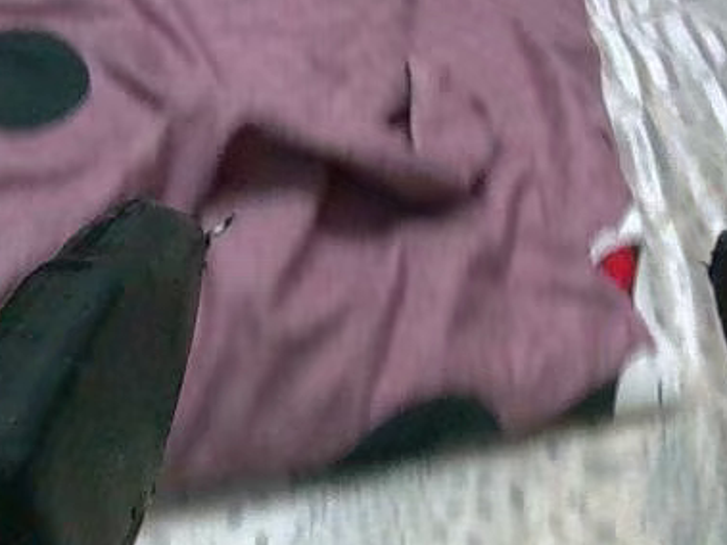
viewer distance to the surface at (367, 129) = 31.3 centimeters
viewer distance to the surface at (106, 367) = 7.0 centimeters
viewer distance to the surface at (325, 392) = 31.3 centimeters
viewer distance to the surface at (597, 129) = 48.6 centimeters
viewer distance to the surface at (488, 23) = 56.5 centimeters
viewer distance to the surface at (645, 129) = 56.4 centimeters
